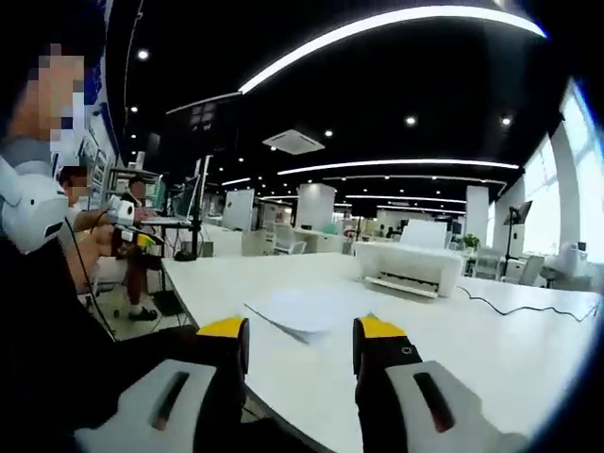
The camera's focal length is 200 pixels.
pixel (436,200) camera distance: 5110 millimetres
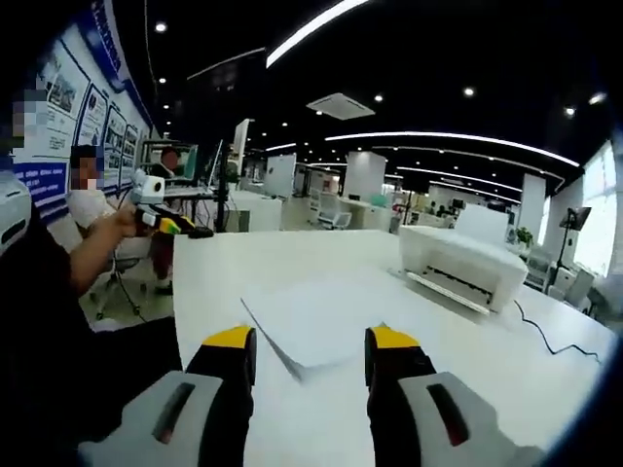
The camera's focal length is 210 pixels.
pixel (162,314) camera distance: 1143 millimetres
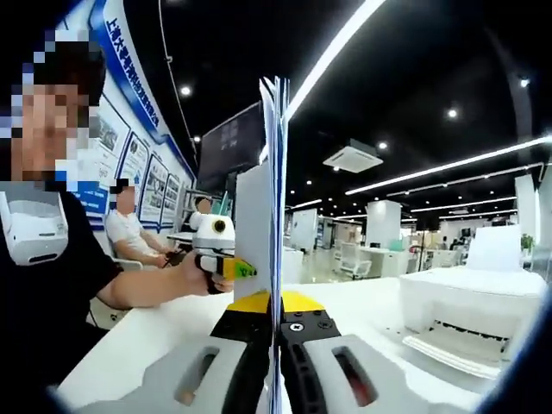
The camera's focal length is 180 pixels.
pixel (415,269) camera distance: 2839 millimetres
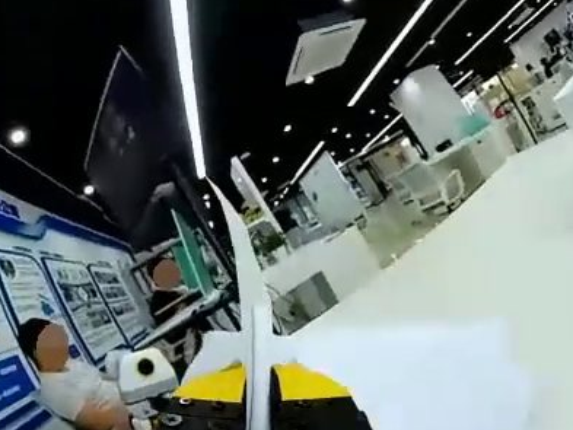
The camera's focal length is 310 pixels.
pixel (129,219) camera distance: 1001 millimetres
